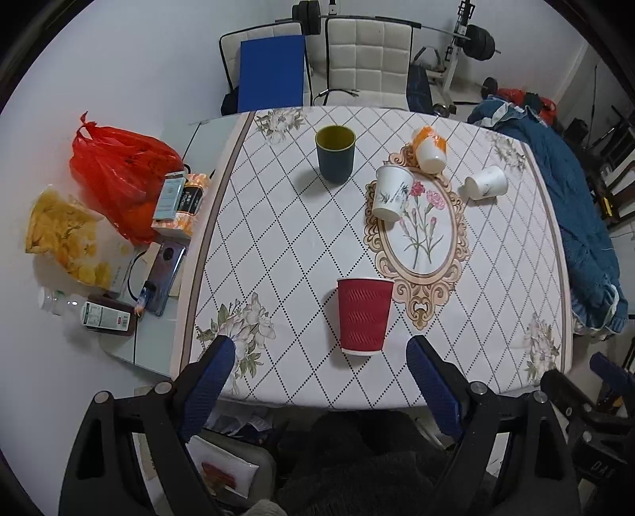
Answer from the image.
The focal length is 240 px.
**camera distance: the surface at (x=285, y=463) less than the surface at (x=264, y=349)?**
No.

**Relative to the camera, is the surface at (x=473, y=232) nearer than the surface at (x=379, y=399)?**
No.

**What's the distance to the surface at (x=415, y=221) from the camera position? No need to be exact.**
44 cm.

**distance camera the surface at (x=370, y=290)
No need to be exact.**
33 cm.

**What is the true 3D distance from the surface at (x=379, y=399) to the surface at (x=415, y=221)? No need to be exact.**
33 cm.

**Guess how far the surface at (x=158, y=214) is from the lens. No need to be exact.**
41 cm.

